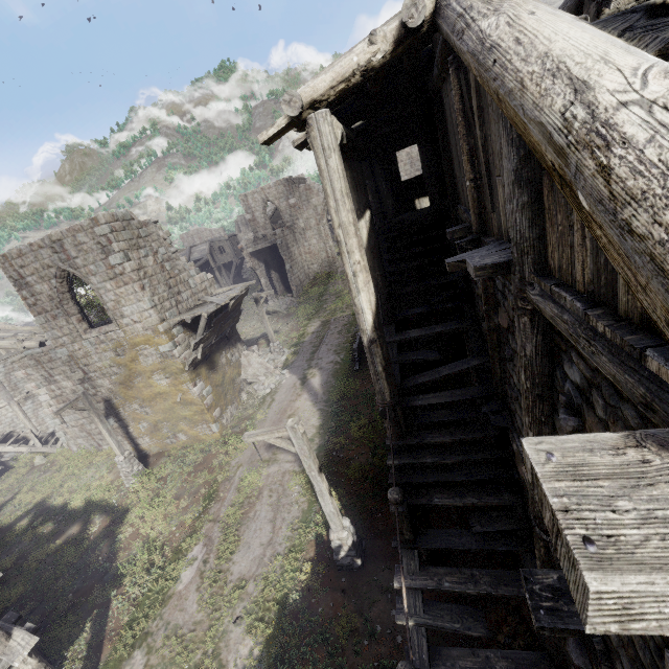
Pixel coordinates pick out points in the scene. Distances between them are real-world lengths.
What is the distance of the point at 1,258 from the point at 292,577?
17.5m

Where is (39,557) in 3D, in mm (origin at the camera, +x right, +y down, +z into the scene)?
(-12352, 9335, 13992)

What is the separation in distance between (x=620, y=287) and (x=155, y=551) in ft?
49.8

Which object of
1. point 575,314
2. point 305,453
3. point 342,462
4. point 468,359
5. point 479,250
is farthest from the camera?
point 342,462

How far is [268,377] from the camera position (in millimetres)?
20406

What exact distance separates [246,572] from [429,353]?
856 cm

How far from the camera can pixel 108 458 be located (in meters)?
19.4

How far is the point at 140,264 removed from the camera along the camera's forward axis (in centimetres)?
1462

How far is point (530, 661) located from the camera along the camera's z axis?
4883 mm

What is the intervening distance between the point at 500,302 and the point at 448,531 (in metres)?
4.23

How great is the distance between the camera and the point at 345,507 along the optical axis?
11055 mm

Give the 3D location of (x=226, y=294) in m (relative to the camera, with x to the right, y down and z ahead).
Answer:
(-5.67, -2.11, 17.52)

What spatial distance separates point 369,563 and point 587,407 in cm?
913

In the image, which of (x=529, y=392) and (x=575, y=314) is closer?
(x=575, y=314)

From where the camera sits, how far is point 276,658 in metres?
7.95

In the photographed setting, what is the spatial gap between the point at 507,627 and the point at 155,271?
56.1 feet

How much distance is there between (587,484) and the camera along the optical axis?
954 millimetres

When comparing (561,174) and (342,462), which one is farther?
(342,462)

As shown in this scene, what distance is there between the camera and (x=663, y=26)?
1.70 m

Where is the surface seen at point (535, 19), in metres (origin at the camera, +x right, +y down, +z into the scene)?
(1.33, -2.08, 2.21)

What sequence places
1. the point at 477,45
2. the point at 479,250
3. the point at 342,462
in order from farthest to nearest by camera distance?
the point at 342,462 → the point at 479,250 → the point at 477,45

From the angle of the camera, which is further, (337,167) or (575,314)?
(337,167)

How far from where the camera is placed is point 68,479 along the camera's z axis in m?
19.3
